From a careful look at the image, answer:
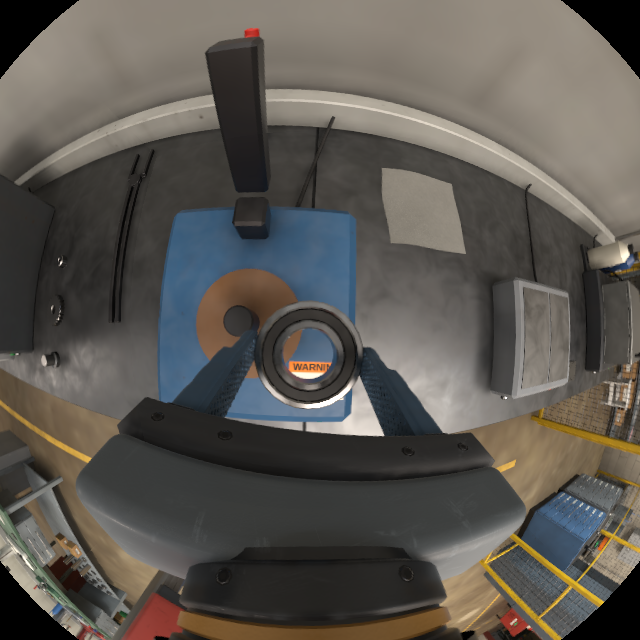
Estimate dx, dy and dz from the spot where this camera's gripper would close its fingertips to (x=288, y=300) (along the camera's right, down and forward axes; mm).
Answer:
(-30, -52, 92)

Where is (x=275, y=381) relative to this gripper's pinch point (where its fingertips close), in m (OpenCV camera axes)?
(-0.027, 0.022, -0.016)

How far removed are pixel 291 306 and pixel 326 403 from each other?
0.277ft

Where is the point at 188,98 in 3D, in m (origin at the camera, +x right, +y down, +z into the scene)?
(-0.305, -0.513, 0.329)

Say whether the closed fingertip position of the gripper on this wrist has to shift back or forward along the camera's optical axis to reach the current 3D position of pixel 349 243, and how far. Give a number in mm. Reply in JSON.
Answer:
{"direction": "forward", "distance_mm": 107}

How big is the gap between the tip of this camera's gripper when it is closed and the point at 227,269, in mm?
171

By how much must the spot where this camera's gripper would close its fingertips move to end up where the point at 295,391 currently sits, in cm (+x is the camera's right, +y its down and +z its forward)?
(-1.1, 3.1, -1.5)

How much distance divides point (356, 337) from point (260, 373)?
0.08 m

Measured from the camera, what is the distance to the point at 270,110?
0.36 metres

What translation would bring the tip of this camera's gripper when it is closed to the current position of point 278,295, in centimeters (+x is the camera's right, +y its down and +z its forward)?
(-4.2, -5.8, 9.1)

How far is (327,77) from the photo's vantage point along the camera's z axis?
319mm

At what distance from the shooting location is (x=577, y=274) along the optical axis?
48.9 cm

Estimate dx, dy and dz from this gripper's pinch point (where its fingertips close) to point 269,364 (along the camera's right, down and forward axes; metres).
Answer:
(-0.031, 0.008, -0.016)

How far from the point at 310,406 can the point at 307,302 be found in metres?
0.09

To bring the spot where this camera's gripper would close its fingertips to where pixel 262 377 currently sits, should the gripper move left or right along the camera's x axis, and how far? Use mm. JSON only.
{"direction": "left", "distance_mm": 37}

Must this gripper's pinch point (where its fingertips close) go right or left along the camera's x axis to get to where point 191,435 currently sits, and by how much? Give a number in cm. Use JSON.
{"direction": "left", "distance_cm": 2.9}

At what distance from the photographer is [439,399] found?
0.41 m

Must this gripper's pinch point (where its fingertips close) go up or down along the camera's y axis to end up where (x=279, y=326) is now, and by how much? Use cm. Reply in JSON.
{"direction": "up", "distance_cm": 2.2}

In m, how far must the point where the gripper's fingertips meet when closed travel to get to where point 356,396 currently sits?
0.22

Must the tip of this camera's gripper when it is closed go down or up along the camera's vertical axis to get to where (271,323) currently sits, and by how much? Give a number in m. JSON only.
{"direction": "up", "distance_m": 0.025}
